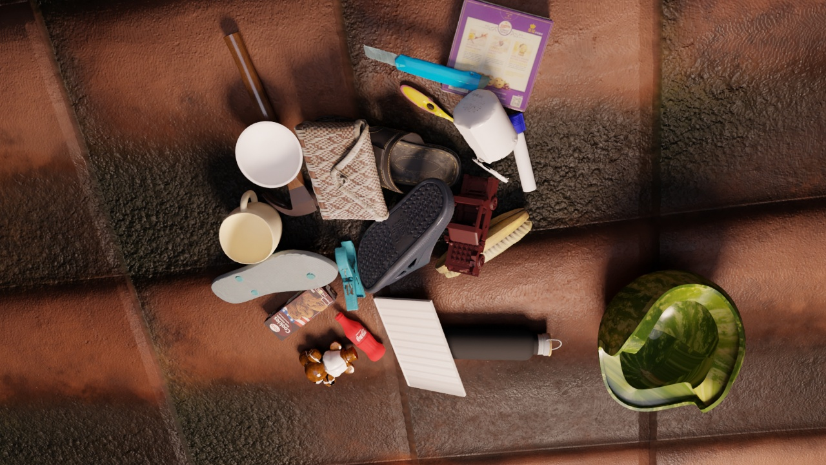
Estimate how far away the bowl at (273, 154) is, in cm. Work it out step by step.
Opposite edges: (235, 154), (302, 154)
Actual size parallel to the image plane ≈ 11.4 cm
Apparent size = 302 - 235 = 67 px
Focal length ≈ 590 px
Depth = focal length × actual size / apparent size = 590 × 11.4 / 67 = 100.4 cm
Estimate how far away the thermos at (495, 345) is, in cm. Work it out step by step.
Opposite edges: (447, 342), (561, 344)
Actual size parallel to the image plane ≈ 21.7 cm
Apparent size = √((561 - 447)² + (344 - 342)²) = 114 px
Depth = focal length × actual size / apparent size = 590 × 21.7 / 114 = 112.3 cm
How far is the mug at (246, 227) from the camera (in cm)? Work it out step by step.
Opposite edges: (270, 205), (230, 259)
Actual size parallel to the image plane ≈ 11.7 cm
Apparent size = √((270 - 230)² + (259 - 205)²) = 67 px
Depth = focal length × actual size / apparent size = 590 × 11.7 / 67 = 103.0 cm
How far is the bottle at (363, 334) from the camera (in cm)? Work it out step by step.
Opposite edges: (337, 314), (381, 357)
Actual size parallel to the image plane ≈ 12.0 cm
Apparent size = √((381 - 337)² + (357 - 314)²) = 62 px
Depth = focal length × actual size / apparent size = 590 × 12.0 / 62 = 114.2 cm
